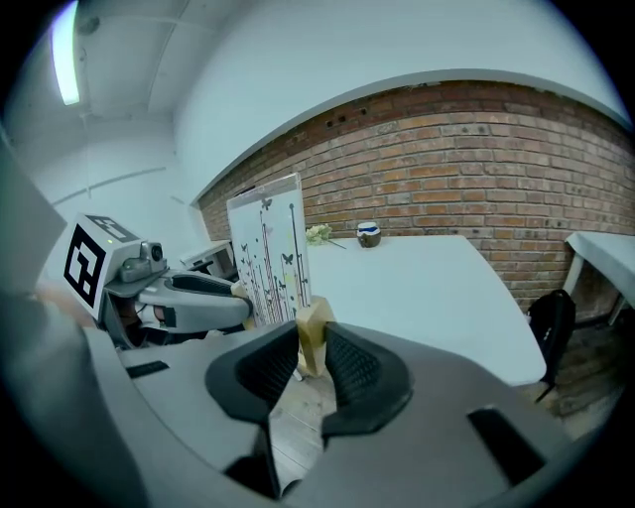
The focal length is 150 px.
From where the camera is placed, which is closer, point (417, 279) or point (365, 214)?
point (417, 279)

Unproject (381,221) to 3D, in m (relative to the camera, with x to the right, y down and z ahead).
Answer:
(0.341, -0.157, 0.752)

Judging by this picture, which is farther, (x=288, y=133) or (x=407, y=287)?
(x=288, y=133)

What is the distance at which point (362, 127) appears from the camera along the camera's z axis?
23.79 inches

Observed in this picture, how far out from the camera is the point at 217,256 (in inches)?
81.30

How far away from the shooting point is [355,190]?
76.1cm

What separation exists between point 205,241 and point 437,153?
2.85 m

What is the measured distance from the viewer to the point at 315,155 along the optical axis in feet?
2.60

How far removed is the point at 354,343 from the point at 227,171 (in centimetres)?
157.3

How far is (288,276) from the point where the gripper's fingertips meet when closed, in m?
0.04

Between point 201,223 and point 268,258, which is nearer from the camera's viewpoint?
point 268,258

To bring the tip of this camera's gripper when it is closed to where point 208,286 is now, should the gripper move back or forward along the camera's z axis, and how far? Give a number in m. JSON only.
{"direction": "forward", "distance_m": 0.043}

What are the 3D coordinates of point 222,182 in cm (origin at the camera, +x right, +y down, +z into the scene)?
(-101.3, -74.5, 137.4)

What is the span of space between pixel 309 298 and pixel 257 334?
0.04 m

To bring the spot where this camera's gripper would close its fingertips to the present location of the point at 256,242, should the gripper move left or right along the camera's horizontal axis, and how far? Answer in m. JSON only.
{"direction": "left", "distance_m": 0.040}

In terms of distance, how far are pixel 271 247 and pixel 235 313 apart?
7.1 centimetres

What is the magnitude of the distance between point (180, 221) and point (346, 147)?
98.75 inches

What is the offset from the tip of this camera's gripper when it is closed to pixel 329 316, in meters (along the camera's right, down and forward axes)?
(0.017, -0.002, 0.006)

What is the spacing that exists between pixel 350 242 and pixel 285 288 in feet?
2.05

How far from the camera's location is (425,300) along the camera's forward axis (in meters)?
0.27

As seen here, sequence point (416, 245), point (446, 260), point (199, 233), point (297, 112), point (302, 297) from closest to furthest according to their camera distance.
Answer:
point (302, 297) < point (446, 260) < point (416, 245) < point (297, 112) < point (199, 233)

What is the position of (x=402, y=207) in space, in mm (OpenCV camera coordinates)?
(421, -216, 670)

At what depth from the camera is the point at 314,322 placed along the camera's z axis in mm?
100

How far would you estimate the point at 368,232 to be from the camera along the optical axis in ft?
1.84

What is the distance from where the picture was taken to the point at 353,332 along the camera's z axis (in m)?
0.09

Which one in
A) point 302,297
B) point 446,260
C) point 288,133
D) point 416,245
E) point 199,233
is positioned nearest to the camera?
point 302,297

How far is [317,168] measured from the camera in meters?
0.82
